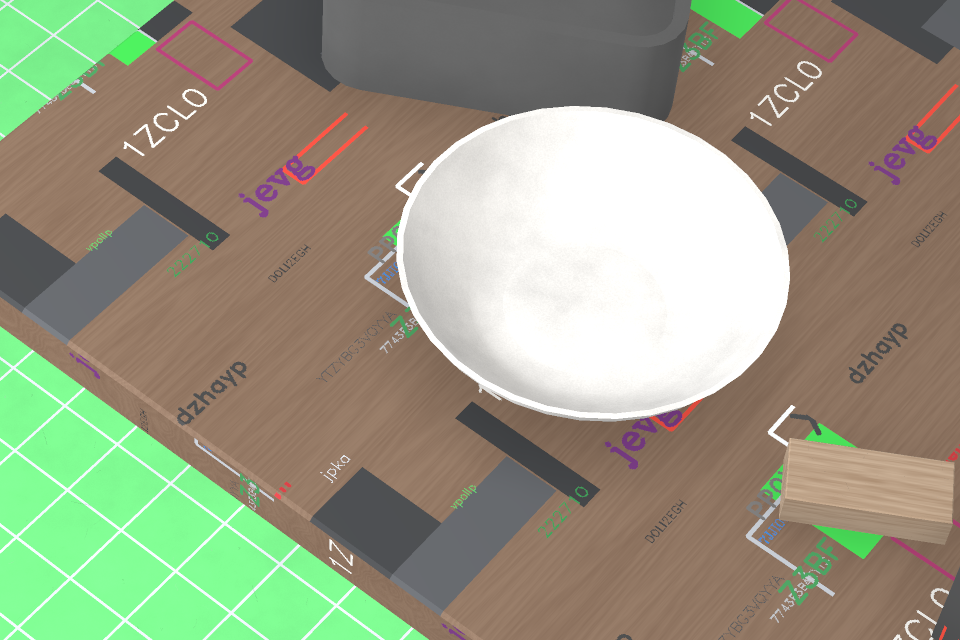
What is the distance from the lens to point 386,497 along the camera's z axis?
46.33 inches

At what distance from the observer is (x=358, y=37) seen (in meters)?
1.290

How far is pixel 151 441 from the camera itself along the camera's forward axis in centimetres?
213.5

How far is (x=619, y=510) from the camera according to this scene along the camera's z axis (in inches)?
46.49

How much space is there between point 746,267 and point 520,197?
0.380ft

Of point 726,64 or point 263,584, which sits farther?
point 263,584

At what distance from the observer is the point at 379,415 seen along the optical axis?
1.203 metres

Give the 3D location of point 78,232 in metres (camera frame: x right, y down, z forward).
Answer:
(-0.193, -0.042, 1.255)

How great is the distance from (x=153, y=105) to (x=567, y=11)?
0.726ft

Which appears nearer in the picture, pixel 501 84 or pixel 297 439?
pixel 297 439

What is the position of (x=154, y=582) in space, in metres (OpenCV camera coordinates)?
(-0.256, 0.206, 2.057)

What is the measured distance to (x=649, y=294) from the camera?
1.250 metres

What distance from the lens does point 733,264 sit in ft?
4.077

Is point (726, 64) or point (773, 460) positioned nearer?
point (773, 460)

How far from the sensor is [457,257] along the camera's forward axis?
1.242 m

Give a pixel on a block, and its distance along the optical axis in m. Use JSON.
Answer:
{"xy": [867, 491], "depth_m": 1.173}

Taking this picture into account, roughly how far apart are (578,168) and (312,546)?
23.2 cm

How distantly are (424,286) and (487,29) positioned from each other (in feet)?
0.461
